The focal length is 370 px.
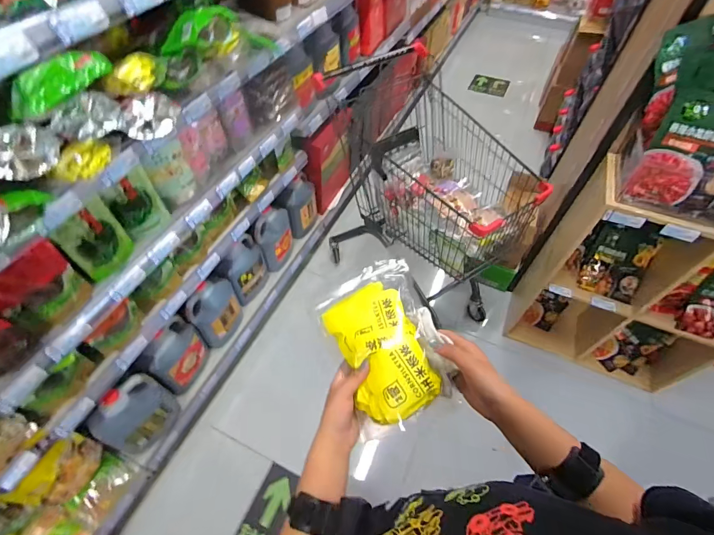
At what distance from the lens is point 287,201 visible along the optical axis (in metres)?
1.593

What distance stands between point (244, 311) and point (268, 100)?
0.817 metres

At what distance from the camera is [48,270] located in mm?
753

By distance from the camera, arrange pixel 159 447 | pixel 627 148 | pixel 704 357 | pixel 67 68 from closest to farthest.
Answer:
1. pixel 67 68
2. pixel 627 148
3. pixel 159 447
4. pixel 704 357

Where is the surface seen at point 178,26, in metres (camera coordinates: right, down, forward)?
(-0.384, -0.519, 0.770)

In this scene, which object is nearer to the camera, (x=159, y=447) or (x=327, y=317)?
(x=327, y=317)

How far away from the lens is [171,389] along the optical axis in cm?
122.1

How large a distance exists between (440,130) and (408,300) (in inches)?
46.92

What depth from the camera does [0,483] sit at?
0.842 m

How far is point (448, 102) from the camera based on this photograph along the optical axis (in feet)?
4.691

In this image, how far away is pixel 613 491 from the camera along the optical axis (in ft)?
1.262

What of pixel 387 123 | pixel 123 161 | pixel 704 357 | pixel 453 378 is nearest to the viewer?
pixel 453 378

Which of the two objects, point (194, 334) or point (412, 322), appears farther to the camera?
point (194, 334)

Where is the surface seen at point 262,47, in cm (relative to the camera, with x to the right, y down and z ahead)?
(-28.0, -64.6, 105.7)

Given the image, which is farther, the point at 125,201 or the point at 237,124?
the point at 237,124

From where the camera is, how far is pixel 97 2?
62.4cm

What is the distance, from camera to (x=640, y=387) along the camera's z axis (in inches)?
64.89

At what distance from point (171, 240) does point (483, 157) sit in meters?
1.094

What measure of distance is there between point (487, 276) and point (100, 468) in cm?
178.1

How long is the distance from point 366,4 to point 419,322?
1.779 metres

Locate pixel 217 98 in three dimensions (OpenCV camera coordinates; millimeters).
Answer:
(-377, -458, 971)

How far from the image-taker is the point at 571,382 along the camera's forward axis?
6.169ft

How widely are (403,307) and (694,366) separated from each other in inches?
61.77
